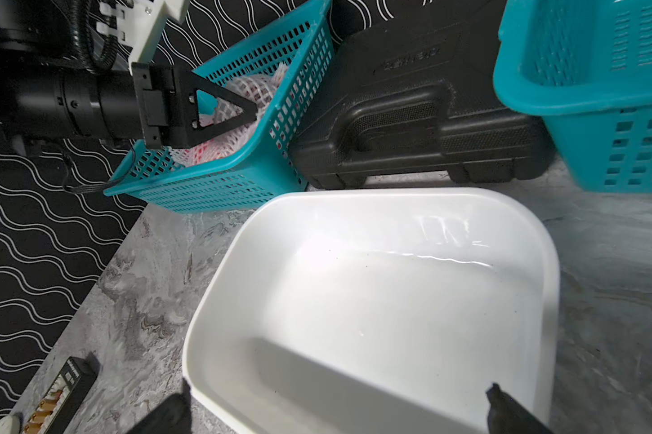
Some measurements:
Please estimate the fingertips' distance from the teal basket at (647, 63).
It's 12.4 in.
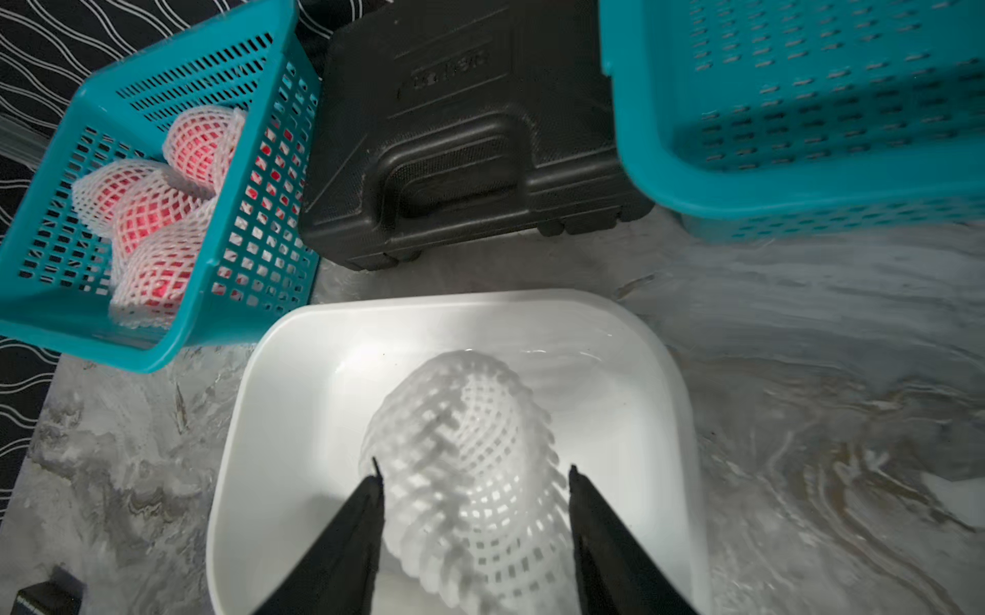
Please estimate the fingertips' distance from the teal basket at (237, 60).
It's 15.2 in.
